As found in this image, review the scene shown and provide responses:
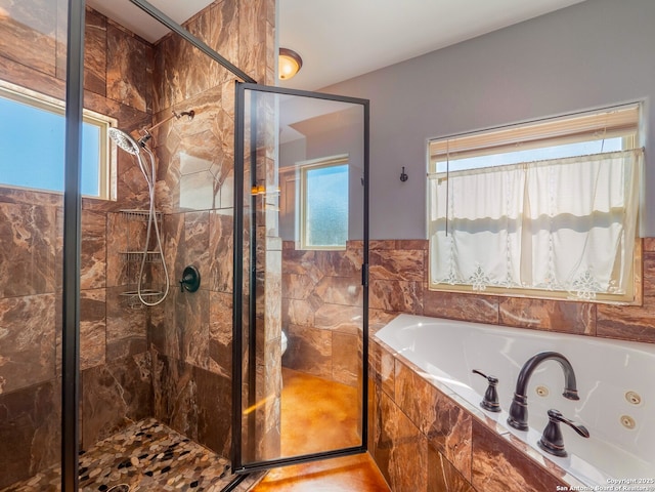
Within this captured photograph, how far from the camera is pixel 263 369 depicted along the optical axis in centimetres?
146

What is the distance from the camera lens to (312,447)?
157cm

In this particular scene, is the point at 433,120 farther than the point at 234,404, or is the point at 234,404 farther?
the point at 433,120

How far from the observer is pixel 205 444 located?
64.0 inches

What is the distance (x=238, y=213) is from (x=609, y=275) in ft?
7.44

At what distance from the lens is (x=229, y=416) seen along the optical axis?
152cm

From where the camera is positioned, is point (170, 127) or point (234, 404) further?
point (170, 127)

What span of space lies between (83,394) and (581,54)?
3.74 metres

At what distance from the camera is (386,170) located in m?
2.30

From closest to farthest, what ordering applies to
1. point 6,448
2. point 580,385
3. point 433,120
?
1. point 6,448
2. point 580,385
3. point 433,120

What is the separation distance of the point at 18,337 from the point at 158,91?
5.42ft

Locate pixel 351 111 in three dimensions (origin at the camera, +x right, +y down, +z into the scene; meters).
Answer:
(0.16, -0.87, 1.69)

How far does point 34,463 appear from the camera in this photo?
110 cm

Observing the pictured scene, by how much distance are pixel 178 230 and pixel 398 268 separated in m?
1.70

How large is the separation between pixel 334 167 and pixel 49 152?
141cm

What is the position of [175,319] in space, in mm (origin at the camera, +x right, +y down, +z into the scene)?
(-1029, 496, 1767)

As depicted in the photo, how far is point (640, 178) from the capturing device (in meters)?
1.56

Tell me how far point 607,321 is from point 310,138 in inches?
85.2

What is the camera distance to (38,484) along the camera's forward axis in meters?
1.06

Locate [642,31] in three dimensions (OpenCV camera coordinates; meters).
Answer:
(1.85, -1.26, 1.53)

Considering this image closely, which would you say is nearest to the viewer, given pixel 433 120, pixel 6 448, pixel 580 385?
pixel 6 448

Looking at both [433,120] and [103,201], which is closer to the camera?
[103,201]

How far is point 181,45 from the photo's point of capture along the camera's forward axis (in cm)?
173
